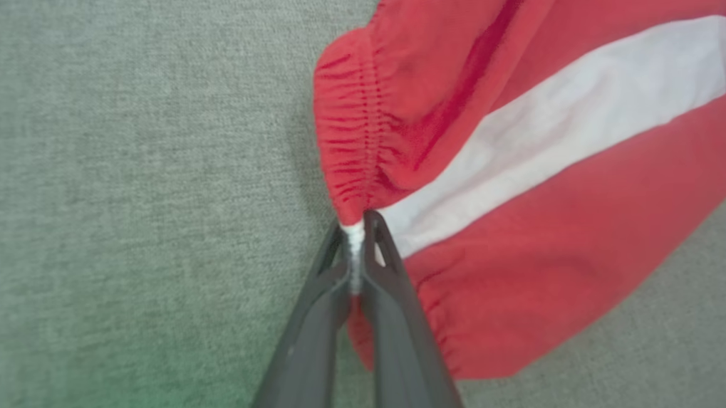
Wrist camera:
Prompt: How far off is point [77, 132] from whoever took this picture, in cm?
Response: approx. 9.8 centimetres

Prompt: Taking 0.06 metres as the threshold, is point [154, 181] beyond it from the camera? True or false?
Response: true

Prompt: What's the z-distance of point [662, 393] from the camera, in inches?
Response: approx. 5.0 inches

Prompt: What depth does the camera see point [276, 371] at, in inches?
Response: approx. 2.4 inches

